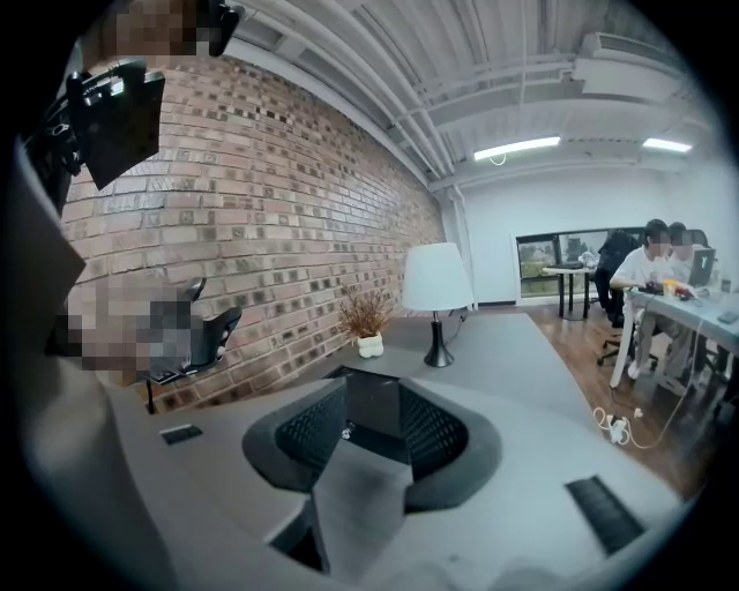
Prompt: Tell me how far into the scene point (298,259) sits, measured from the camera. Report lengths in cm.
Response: Point (298,259) sits about 73.2 cm away.

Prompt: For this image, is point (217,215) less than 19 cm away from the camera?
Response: Nope.

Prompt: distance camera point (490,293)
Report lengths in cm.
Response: It's 307.5 cm away.

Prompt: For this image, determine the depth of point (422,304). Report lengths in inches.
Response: Point (422,304) sits about 17.1 in away.

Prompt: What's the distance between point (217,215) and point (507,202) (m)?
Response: ~3.856 m

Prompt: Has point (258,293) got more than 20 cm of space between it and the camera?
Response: Yep.

